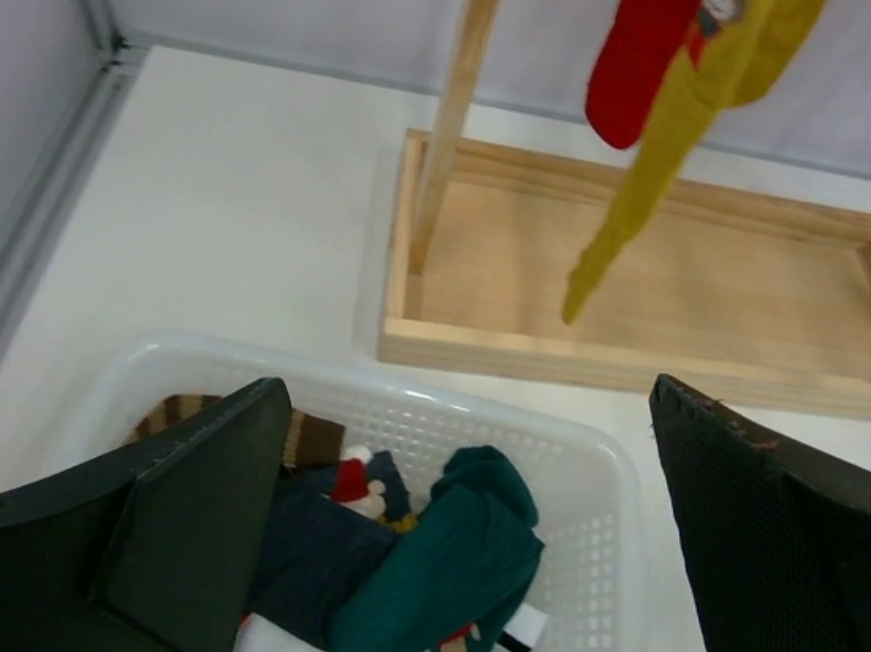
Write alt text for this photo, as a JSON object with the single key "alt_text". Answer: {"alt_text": "A robot gripper above a white plastic basket of colourful fabric items, with a wooden frame on a white surface behind it."}
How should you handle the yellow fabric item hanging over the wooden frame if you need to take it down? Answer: Pinch the fabric and lift gently.
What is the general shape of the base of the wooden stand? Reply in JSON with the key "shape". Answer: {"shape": "rectangular"}
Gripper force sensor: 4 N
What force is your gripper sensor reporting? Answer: My gripper force sensor is reading 4 N.
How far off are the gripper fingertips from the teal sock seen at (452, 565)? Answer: about 272 mm
